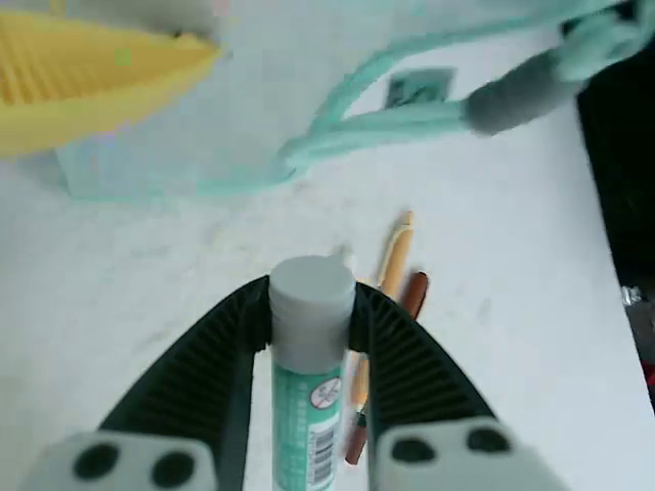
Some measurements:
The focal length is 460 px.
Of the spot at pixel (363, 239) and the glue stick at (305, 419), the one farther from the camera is the spot at pixel (363, 239).
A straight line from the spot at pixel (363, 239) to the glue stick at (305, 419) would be 19.4 cm long.
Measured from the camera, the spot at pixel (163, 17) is 27.1 cm away.
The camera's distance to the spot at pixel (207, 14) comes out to 28.2 cm.
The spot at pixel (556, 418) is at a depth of 38.2 cm.
